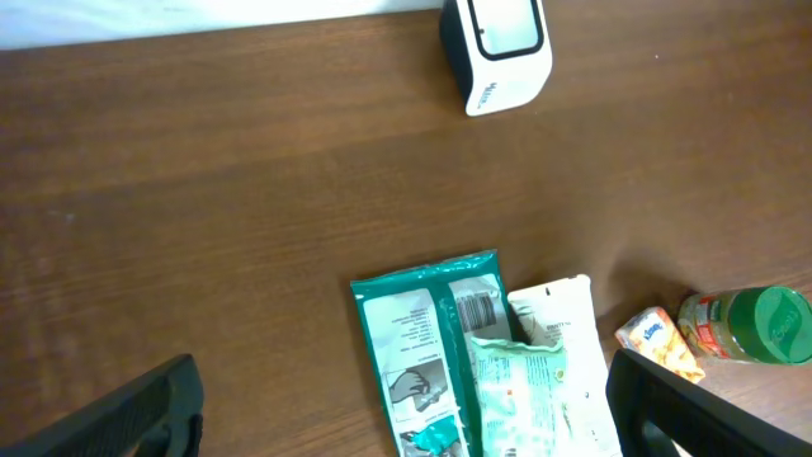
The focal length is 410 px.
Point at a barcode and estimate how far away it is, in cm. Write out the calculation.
Location: (475, 305)
Opposite edges: (472, 295), (481, 328)
Apparent size = √((481 − 472)² + (328 − 295)²) = 34 px
Actual size ≈ 3.1 cm
Distance = focal length × actual size / apparent size = 410 × 3.1 / 34 = 37.4 cm
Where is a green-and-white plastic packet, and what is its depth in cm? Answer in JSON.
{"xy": [433, 305], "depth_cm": 36.5}
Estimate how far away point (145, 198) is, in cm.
36.2
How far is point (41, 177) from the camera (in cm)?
35.0
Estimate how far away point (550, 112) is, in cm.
46.7
